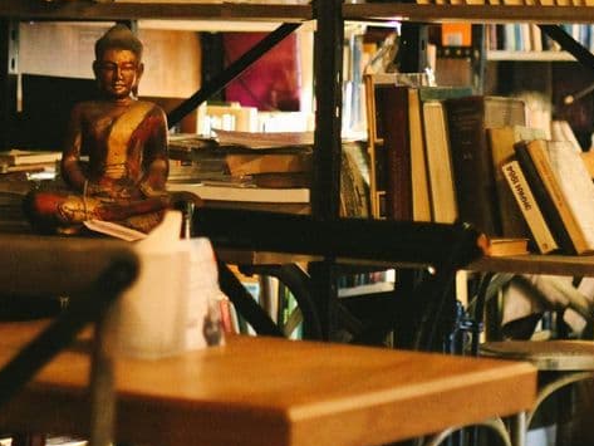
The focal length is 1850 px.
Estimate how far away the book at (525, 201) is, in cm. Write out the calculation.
Edge pixels: (506, 161), (550, 254)
Actual size: about 17.8 cm
Size in pixels = sqrt((550 - 506)^2 + (254 - 161)^2) = 103 px
Depth = focal length * actual size / size in pixels = 1850 * 17.8 / 103 = 319.7 cm
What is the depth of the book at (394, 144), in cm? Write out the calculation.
Edge pixels: (389, 84), (394, 219)
Actual size: about 24.3 cm
Size in pixels = sqrt((394 - 389)^2 + (219 - 84)^2) = 135 px
Depth = focal length * actual size / size in pixels = 1850 * 24.3 / 135 = 333.0 cm
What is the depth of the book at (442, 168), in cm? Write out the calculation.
Edge pixels: (432, 100), (446, 222)
Actual size: about 21.8 cm
Size in pixels = sqrt((446 - 432)^2 + (222 - 100)^2) = 123 px
Depth = focal length * actual size / size in pixels = 1850 * 21.8 / 123 = 327.9 cm
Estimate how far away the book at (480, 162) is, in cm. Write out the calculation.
Edge pixels: (489, 95), (489, 236)
Actual size: about 24.9 cm
Size in pixels = 236 - 95 = 141 px
Depth = focal length * actual size / size in pixels = 1850 * 24.9 / 141 = 326.7 cm
